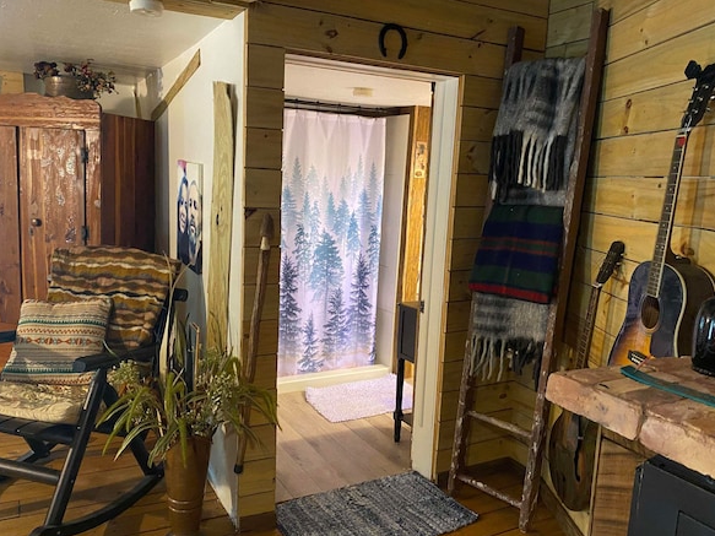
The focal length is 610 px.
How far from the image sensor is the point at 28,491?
101 inches

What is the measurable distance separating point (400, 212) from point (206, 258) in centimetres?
179

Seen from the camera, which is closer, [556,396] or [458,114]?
[556,396]

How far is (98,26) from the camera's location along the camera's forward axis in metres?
2.66

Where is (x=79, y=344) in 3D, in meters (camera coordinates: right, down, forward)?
(-1.25, 0.34, 2.74)

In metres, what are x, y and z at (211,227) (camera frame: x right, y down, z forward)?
(-0.61, -0.17, 2.55)

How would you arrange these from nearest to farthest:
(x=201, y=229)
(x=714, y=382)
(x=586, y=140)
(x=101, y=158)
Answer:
1. (x=714, y=382)
2. (x=586, y=140)
3. (x=201, y=229)
4. (x=101, y=158)

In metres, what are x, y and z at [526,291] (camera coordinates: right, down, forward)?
(0.66, 0.09, 2.38)

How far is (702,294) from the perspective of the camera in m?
1.70

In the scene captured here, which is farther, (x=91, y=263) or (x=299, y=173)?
(x=299, y=173)

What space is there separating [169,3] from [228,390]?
1.33 m

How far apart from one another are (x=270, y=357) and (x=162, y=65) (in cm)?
208

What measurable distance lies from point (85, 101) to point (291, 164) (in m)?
1.24

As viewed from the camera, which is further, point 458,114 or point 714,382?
point 458,114

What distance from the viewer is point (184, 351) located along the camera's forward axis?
7.90ft

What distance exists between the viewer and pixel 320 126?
3.99 metres

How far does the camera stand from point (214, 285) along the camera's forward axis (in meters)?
2.49

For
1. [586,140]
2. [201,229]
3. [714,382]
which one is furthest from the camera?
[201,229]

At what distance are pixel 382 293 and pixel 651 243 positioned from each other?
95.7 inches

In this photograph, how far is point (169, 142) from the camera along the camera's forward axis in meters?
3.46

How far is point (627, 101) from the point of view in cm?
219

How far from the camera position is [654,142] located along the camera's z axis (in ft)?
6.73

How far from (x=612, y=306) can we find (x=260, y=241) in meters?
1.31
